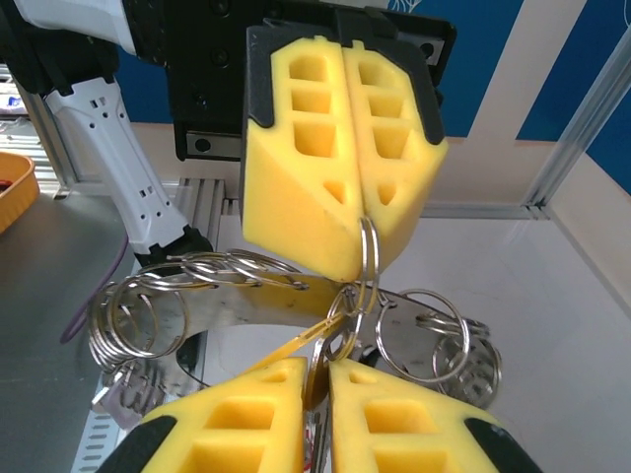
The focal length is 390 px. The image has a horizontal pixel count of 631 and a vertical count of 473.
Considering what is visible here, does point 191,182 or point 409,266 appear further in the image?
point 191,182

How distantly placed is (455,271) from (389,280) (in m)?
0.128

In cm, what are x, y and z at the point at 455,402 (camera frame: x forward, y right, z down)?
(6.9, 2.5, 3.0)

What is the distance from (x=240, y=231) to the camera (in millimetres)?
710

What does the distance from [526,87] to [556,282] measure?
36.8cm

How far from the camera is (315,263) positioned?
9.0 centimetres

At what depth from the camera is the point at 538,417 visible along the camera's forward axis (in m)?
0.520

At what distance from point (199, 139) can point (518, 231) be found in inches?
31.38

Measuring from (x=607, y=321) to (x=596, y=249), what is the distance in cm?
18.1

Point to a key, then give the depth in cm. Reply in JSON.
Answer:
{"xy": [317, 394], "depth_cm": 8.7}

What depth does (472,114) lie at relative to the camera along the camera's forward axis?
0.753 m

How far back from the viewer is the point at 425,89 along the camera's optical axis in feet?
0.345

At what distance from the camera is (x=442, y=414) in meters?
0.065

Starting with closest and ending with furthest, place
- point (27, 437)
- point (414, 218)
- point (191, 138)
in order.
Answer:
point (414, 218) < point (191, 138) < point (27, 437)

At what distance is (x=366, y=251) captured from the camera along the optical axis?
7.9cm

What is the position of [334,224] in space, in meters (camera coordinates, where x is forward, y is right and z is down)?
(0.081, 0.004, -0.003)

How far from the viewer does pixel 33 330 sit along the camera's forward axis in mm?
530

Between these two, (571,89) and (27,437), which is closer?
(27,437)
